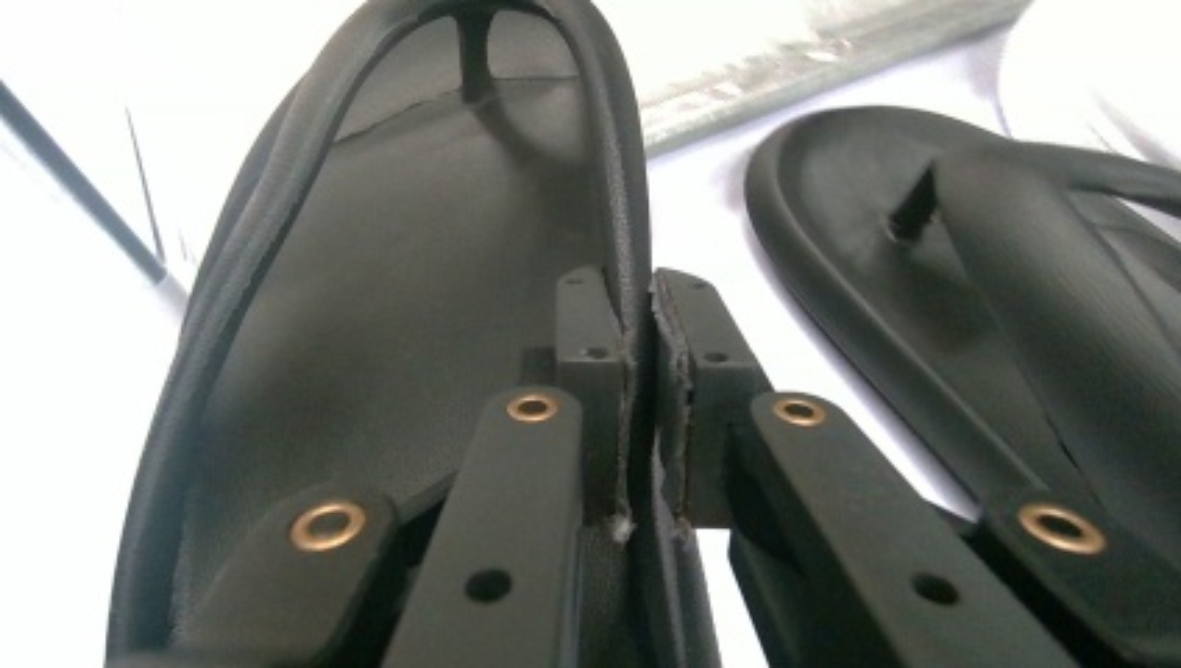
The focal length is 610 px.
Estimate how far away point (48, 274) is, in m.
0.198
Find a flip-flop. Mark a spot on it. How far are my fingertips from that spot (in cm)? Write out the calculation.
Where the fingertips would meet: at (645, 368), depth ≈ 11.2 cm
Flip-flop: at (987, 282), depth ≈ 14.0 cm
Ahead = object depth − fingertip depth = 14.0 − 11.2 = 2.8 cm
Right of the fingertips ≈ 8.3 cm
Down from the fingertips ≈ -1.8 cm
Straight-line distance = √(ahead² + right² + down²) = √(2.8² + 8.3² + (-1.8)²) = 8.9 cm
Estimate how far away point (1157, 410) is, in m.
0.115
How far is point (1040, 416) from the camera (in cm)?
15.1
